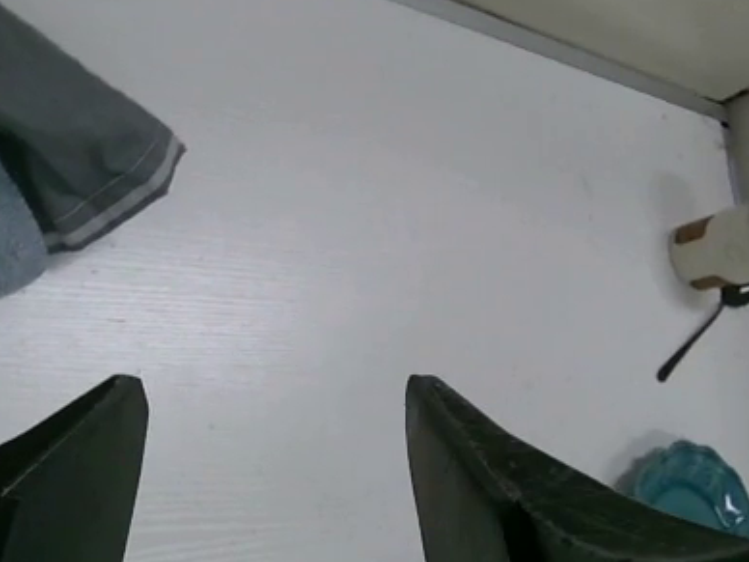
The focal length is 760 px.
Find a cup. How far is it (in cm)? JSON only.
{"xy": [740, 246], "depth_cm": 67.4}
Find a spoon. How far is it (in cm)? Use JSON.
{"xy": [734, 296], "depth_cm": 76.6}
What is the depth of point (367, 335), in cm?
50.7
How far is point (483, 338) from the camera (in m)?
0.567
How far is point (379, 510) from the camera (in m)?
0.485
